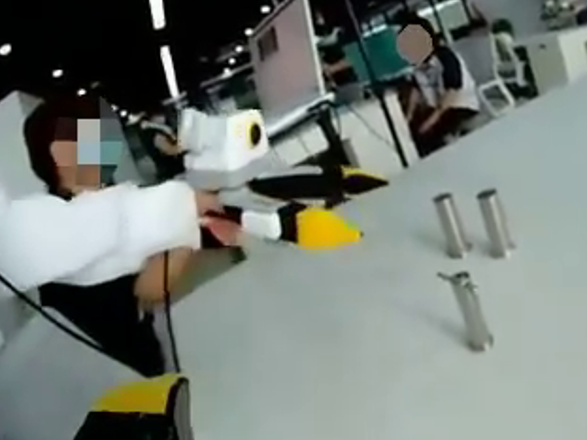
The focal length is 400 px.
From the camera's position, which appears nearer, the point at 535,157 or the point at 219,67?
the point at 535,157

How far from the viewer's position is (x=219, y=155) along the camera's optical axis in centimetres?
34.3

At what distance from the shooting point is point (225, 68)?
15.265ft

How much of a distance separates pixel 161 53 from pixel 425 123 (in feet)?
11.947

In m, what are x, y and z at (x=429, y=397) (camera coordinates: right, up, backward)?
(0.084, -0.119, -0.236)

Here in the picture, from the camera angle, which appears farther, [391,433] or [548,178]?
[548,178]

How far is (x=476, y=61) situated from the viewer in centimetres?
244.5

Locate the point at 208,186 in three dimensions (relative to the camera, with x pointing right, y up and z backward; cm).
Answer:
(-7.8, 3.0, -35.6)

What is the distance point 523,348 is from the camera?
227 mm

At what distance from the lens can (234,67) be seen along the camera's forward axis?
15.366 feet

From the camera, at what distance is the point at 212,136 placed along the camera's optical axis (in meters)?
0.345

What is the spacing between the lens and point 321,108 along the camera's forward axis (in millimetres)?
751

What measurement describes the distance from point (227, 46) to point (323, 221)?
486.9 centimetres

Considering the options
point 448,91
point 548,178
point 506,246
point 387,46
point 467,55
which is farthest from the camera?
point 467,55

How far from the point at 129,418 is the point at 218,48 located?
200.36 inches

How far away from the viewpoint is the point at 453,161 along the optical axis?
64.6cm

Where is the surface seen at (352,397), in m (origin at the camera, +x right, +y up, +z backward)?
(0.037, -0.130, -0.271)

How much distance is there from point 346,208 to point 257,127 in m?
0.329

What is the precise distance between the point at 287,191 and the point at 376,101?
196.1 centimetres

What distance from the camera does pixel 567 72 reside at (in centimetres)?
259.0

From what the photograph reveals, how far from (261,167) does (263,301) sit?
0.597 ft

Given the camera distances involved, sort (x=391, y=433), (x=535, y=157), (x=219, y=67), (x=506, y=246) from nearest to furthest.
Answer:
(x=391, y=433) < (x=506, y=246) < (x=535, y=157) < (x=219, y=67)

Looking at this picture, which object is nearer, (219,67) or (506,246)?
(506,246)
